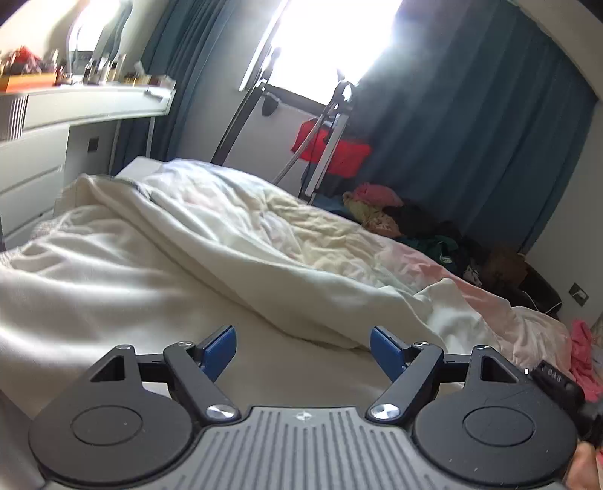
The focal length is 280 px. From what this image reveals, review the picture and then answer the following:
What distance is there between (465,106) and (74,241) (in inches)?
75.67

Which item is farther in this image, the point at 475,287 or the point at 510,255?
the point at 510,255

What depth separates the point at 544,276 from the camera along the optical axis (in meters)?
1.51

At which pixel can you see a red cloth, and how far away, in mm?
(349, 156), 1267 mm

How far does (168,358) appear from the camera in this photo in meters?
0.08

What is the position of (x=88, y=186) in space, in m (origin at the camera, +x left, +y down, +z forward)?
(0.343, -0.122, 0.339)

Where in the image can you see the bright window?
[332,41]

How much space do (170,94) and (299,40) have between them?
2.924 feet

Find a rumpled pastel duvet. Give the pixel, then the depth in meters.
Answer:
(323, 234), 0.632 meters

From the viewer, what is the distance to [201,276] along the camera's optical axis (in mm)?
294

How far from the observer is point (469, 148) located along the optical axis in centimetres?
147.3

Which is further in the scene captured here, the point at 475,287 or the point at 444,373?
the point at 475,287

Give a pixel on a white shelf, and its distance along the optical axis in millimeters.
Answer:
(87,100), 744 millimeters

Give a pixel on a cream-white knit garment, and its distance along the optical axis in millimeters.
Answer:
(112,286), 217 millimeters

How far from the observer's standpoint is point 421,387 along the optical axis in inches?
2.80

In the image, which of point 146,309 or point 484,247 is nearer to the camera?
point 146,309

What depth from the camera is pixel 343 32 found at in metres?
1.35

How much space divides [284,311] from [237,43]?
187.3 centimetres

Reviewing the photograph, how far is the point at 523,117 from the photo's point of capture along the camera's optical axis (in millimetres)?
1270

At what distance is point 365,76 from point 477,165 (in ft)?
2.94

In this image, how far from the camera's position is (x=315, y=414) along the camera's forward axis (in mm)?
60

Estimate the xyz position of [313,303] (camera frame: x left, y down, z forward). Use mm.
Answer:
(-10, 42, 295)
